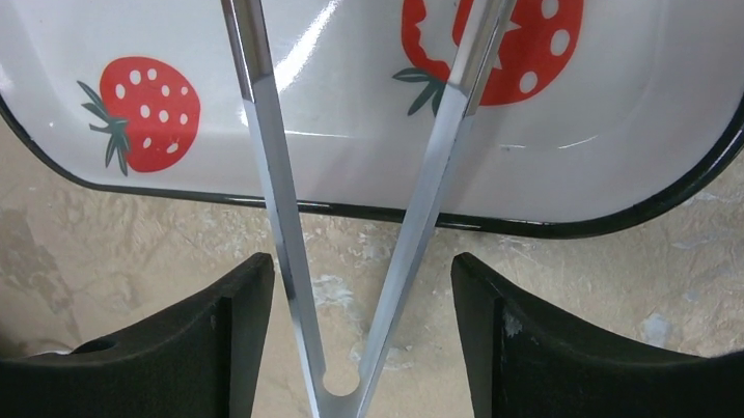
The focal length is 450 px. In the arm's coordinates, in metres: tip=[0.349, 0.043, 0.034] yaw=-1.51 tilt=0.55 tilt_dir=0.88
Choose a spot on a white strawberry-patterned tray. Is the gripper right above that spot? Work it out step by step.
White strawberry-patterned tray: pixel (648, 43)
Where the gripper would land: (388, 228)
Offset right in the image ≈ 0.066 m
Offset up in the image ≈ 0.071 m
Image right, in the arm's axes = (cos(yaw), sin(yaw)) = (cos(-1.51), sin(-1.51)) = (0.061, -0.998)
Image up, in the arm's axes = (-sin(yaw), cos(yaw)) = (0.998, 0.061)
Move = offset right * image right + offset up * image up = 0.066 * (0.061, -0.998) + 0.071 * (0.998, 0.061) = (0.075, -0.062) m
New position = tip + move = (0.349, 0.043) + (0.075, -0.062) = (0.424, -0.019) m
Distance to move = sqrt(0.075^2 + (-0.062)^2) = 0.097 m
Lined up (within 0.02 m)? 0.097 >= 0.02, so no
